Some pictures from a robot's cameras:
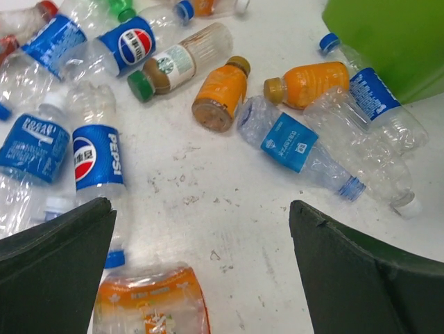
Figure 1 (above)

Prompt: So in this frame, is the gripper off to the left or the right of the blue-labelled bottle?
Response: right

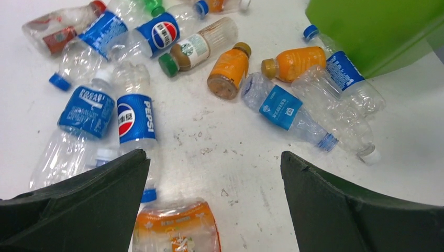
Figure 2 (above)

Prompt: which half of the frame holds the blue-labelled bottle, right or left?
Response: left

